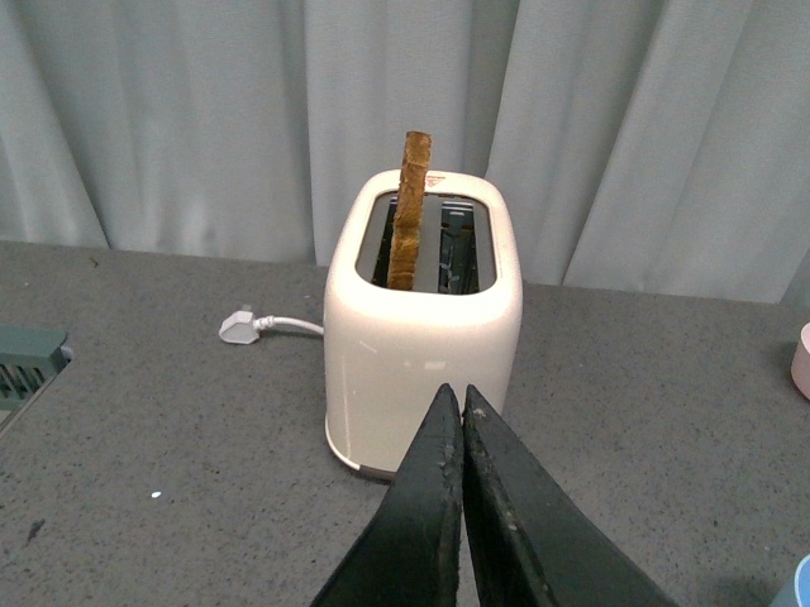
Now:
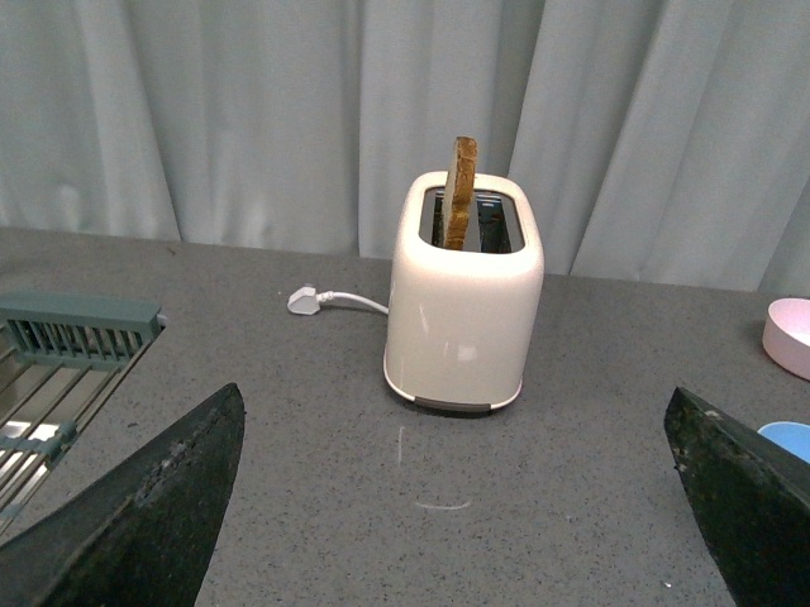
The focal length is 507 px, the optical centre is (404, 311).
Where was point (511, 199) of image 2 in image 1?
[486, 207]
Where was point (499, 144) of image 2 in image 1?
[477, 134]
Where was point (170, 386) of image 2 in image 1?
[58, 447]
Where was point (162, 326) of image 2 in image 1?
[68, 360]
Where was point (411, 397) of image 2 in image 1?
[356, 466]
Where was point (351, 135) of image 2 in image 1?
[297, 123]
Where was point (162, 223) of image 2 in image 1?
[84, 227]
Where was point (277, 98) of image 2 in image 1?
[204, 77]
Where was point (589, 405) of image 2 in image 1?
[581, 465]
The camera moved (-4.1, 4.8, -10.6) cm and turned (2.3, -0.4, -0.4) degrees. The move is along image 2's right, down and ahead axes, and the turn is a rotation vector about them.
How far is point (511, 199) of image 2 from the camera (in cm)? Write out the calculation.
In image 1: (486, 207)
Lens distortion: small
Corrected for the turn = (486, 207) rotated by (-2.3, 0.4, 0.4) degrees = (490, 229)
Disparity in y = 229 - 199 = 30 px
Pixels from centre = 229 - 311 = -82 px
Depth = (focal length * move down - pixels from centre * move ahead) / disparity = (507 * 4.8 - (-82) * (-10.6)) / 30 = (2433.6 - 869.2) / 30 = 1564.4 / 30 = 52.1 cm
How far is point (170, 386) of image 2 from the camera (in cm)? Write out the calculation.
In image 1: (58, 447)
Lens distortion: small
Corrected for the turn = (58, 447) rotated by (-2.3, 0.4, 0.4) degrees = (58, 466)
Disparity in x = 58 - 170 = -112 px
Pixels from centre = 58 - 404 = -346 px
Depth = (focal length * move right - pixels from centre * move ahead) / disparity = (507 * (-4.1) - (-346) * (-10.6)) / (-112) = (-2078.7 - 3667.6) / (-112) = -5746.3 / (-112) = 51.3 cm
